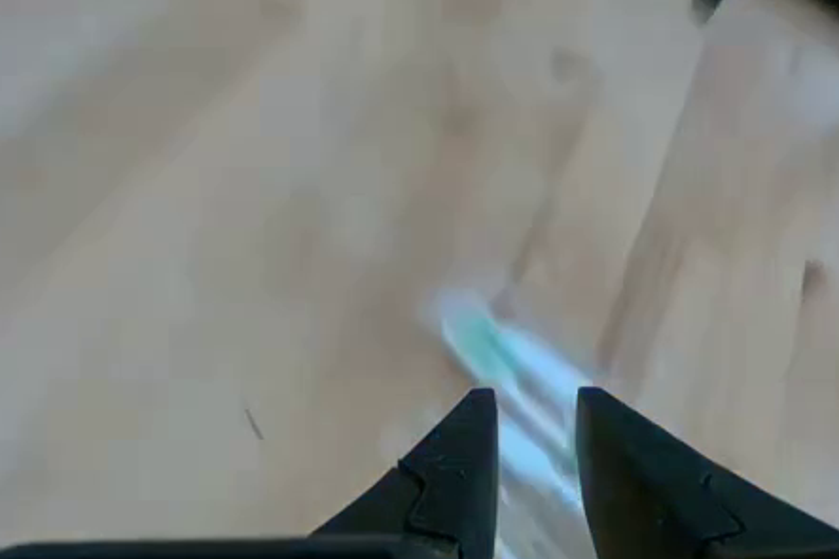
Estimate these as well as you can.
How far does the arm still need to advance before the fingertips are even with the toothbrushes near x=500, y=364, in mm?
124mm.

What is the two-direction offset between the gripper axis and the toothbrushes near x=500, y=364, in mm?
Left 1mm; down 51mm.

